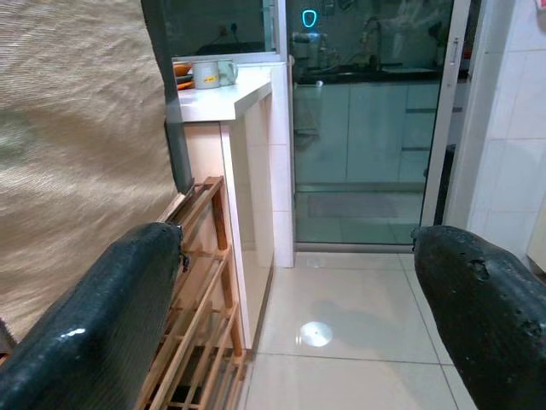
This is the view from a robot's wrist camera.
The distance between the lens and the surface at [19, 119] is 27 centimeters.
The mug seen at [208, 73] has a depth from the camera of 96 centimeters.
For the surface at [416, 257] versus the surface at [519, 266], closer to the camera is the surface at [519, 266].
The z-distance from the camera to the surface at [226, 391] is 88 centimeters.
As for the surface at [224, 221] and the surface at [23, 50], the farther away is the surface at [224, 221].
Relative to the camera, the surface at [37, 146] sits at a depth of 29 centimeters.
